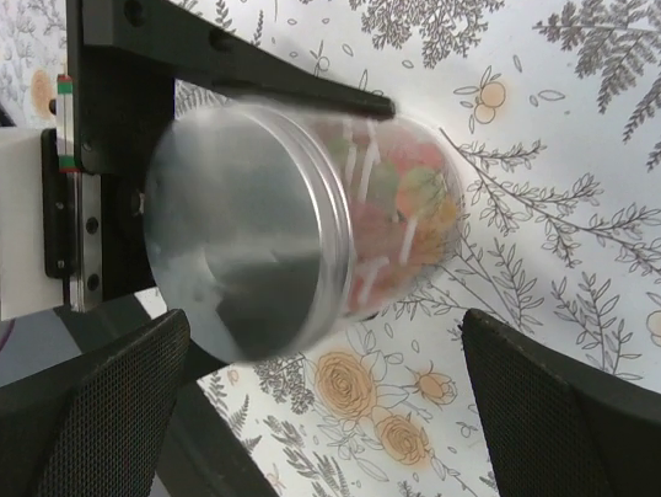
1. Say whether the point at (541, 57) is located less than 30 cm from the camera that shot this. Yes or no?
Yes
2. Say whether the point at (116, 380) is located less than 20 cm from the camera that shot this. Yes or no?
Yes
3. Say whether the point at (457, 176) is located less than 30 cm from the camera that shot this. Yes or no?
Yes
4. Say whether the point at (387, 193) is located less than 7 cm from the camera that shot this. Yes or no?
No
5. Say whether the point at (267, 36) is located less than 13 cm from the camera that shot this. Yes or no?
No
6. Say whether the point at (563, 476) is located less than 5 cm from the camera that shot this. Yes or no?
No
